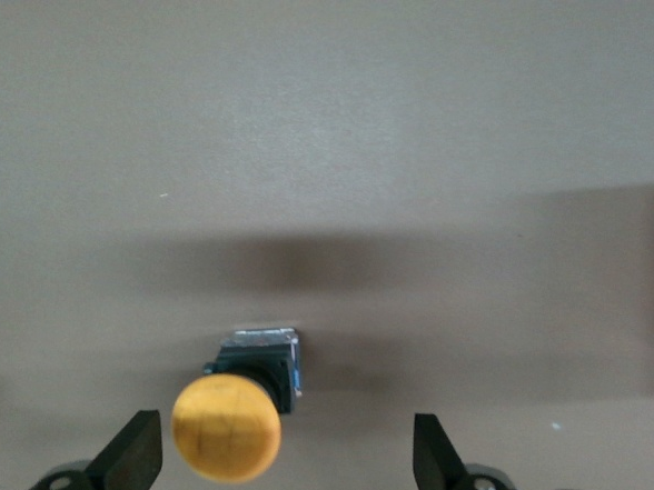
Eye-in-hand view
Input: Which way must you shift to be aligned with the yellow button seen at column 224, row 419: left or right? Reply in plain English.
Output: left
